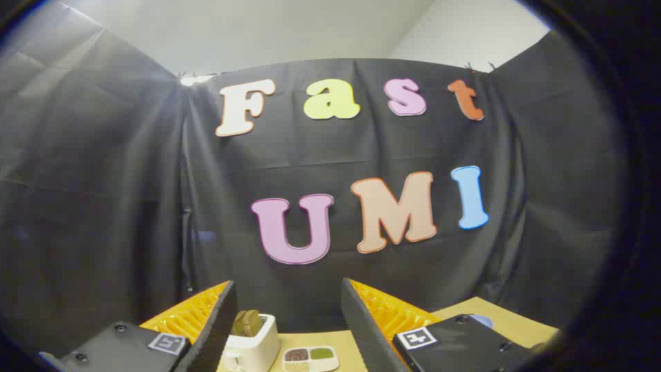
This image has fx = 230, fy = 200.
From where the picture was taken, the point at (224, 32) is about 1200 mm away.
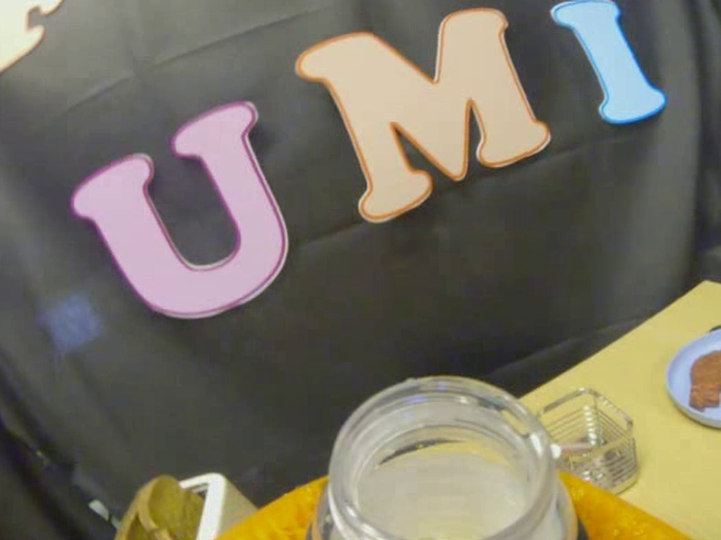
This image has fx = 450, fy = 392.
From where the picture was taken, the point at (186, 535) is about 320 mm away.
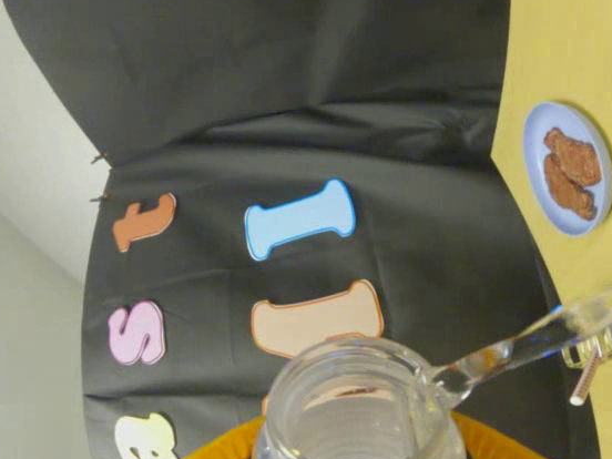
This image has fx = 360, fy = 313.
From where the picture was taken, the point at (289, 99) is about 1178 mm away.
